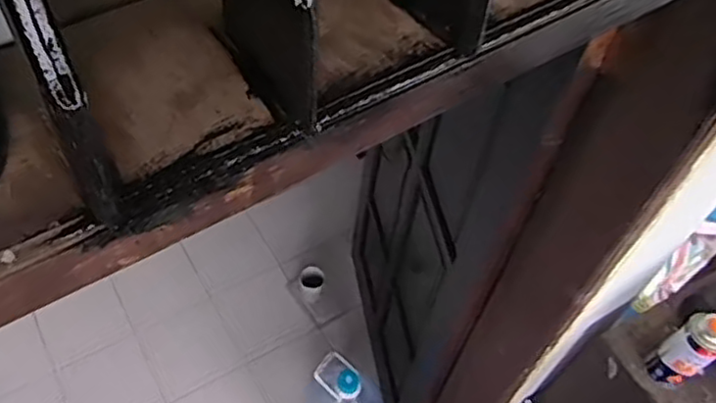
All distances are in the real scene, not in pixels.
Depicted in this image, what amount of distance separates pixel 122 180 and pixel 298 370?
7.241 feet

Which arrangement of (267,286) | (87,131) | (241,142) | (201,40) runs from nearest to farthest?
(87,131), (241,142), (201,40), (267,286)

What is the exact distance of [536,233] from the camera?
4.198 ft

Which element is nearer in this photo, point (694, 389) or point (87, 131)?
point (87, 131)

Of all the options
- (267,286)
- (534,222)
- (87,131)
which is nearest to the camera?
(87,131)

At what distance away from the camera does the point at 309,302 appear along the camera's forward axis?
2560mm

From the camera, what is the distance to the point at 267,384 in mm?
2349

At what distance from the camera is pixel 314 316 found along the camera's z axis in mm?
2547

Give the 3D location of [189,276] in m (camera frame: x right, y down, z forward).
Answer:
(-0.615, 0.270, 2.417)

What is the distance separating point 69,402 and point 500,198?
1710 mm

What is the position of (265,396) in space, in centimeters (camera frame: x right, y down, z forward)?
(-32.0, 66.7, 232.8)

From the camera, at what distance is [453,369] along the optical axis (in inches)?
66.94

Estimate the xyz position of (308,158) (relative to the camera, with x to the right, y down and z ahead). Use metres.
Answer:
(-0.026, -0.022, 0.345)

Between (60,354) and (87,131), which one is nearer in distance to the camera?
(87,131)

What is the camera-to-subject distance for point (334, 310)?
8.494 ft

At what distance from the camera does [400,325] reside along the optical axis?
2236 mm

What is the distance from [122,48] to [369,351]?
2322mm

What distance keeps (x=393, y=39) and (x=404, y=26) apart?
1.2 centimetres

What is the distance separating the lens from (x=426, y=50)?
36.5cm

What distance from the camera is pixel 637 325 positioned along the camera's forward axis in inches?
55.17

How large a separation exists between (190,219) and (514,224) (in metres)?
1.032

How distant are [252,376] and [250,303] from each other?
0.862 feet
